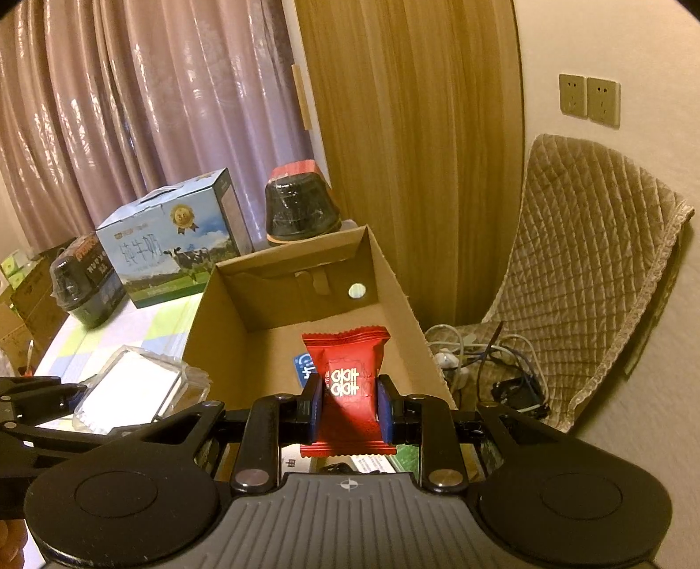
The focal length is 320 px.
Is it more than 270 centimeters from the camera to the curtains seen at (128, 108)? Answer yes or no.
no

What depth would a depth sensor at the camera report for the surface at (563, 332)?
60.5 centimeters

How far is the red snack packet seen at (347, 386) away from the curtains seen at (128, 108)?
164.6 centimeters

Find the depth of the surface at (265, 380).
41.4 centimeters

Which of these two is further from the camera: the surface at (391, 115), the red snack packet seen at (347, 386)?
the surface at (391, 115)

